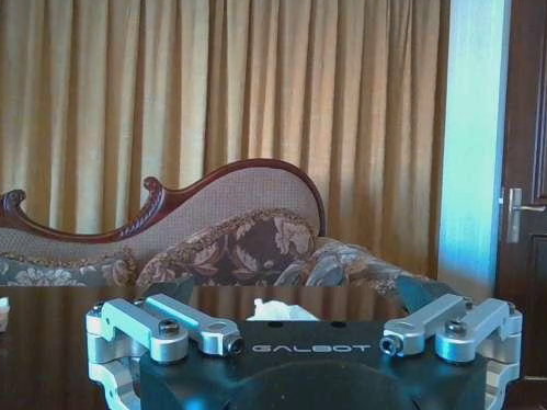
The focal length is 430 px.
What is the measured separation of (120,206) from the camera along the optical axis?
2400 mm

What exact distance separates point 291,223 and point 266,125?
38.16 inches

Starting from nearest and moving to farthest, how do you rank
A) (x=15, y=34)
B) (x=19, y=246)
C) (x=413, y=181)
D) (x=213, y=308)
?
(x=213, y=308)
(x=19, y=246)
(x=15, y=34)
(x=413, y=181)

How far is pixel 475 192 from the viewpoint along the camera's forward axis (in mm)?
2048

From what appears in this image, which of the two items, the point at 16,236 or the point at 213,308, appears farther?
the point at 16,236

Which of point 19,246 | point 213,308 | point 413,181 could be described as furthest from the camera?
point 413,181

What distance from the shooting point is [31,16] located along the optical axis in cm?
222.8

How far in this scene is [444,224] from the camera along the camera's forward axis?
2.319m

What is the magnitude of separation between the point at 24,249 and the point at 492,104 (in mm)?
2111

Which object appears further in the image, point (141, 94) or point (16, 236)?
point (141, 94)

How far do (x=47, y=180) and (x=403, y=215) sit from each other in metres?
2.129

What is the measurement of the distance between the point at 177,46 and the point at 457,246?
1866 millimetres

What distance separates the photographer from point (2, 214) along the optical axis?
1.796 m

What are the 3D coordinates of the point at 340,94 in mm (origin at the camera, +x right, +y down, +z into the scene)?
(416, -687, 2638)

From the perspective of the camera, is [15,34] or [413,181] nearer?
[15,34]

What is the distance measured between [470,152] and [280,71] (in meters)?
1.179

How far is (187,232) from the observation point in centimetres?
187.7

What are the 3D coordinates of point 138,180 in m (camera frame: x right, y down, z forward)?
(-0.753, -0.140, 2.400)

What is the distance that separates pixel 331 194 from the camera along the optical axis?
2.668m

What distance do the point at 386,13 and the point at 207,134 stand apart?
4.518ft

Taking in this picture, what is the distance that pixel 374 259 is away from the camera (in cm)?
153.0

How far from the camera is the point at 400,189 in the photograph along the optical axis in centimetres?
276.3

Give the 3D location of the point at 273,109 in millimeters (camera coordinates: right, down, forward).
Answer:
(1, -581, 2567)
